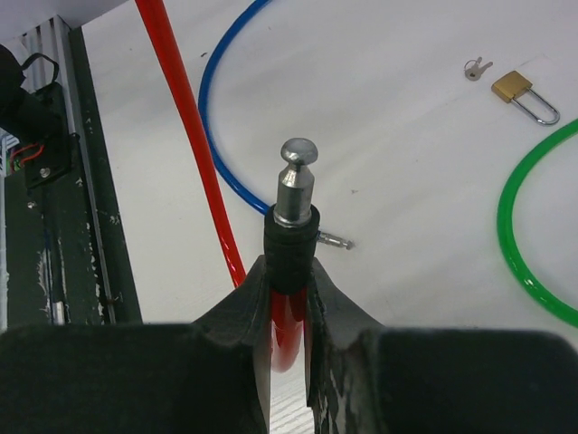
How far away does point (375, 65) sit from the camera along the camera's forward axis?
44.6 centimetres

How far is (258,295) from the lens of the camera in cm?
9.8

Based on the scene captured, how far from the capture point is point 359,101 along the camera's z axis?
42.8 centimetres

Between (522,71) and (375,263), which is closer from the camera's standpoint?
(375,263)

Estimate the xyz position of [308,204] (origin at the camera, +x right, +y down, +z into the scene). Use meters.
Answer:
(0.006, -0.003, 0.098)

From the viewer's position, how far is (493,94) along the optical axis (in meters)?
0.39

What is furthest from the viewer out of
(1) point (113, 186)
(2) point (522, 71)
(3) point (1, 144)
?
(3) point (1, 144)

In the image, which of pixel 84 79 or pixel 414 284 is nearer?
pixel 414 284

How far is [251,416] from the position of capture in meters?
0.07

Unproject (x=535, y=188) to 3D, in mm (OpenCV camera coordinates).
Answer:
(237, -27, 335)

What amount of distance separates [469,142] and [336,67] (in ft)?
0.64

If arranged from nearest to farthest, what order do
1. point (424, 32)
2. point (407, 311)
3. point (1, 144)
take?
point (407, 311) → point (424, 32) → point (1, 144)

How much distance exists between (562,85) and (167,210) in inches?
18.19

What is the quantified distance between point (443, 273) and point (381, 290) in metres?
0.06

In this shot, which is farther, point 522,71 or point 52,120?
point 52,120

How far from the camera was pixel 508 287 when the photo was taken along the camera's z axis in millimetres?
305

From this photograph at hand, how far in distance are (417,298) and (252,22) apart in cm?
46.4

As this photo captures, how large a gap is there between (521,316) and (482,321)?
0.03 m

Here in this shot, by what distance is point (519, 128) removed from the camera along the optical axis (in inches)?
14.32

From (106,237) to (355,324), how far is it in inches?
17.66

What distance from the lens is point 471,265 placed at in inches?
12.63

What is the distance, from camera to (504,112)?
37.5 cm

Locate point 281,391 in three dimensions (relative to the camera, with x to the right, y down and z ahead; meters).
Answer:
(-0.007, 0.158, 0.317)
